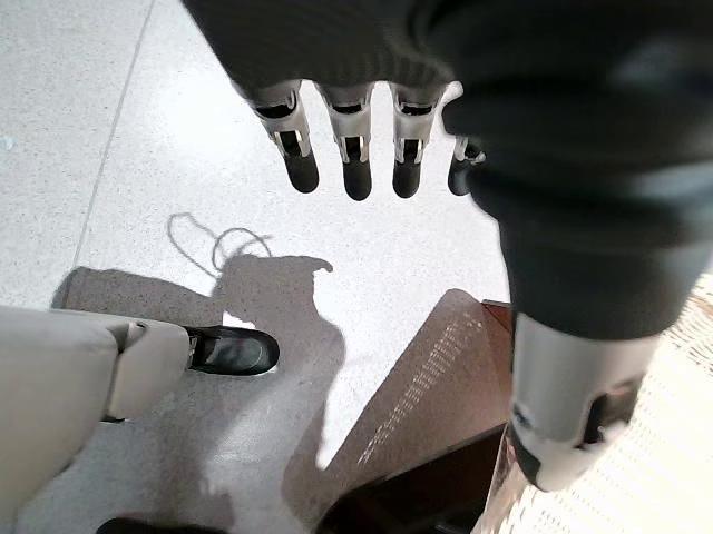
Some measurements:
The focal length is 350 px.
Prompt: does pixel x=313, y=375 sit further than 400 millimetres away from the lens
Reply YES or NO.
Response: YES

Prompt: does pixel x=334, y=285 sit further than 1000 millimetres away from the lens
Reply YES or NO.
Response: NO

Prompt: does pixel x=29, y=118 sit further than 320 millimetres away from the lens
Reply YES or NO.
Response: YES

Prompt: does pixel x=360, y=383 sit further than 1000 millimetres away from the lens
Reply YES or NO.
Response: NO

